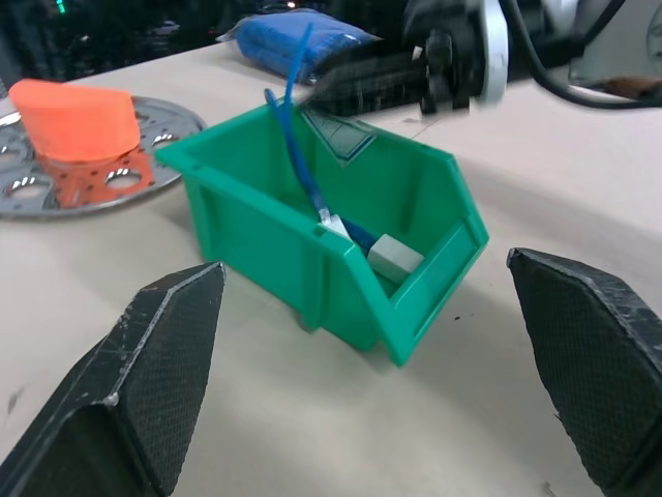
the surface at (x=262, y=30) distance from viewpoint (m): 0.554
the surface at (x=136, y=354)-to-surface at (x=403, y=351) depth gap (m): 0.137
farther target (the surface at (x=341, y=449), the surface at (x=408, y=83)): surface at (x=408, y=83)
the surface at (x=483, y=98) depth from viewpoint (m): 0.213
camera range to the surface at (x=16, y=406) (m): 0.192
d(the surface at (x=16, y=406), the surface at (x=341, y=449)) (m): 0.156
point-to-point distance the surface at (x=408, y=83)–the surface at (x=483, y=98) (m): 0.040
the surface at (x=262, y=30) to the surface at (x=136, y=354) straight line (m): 0.588
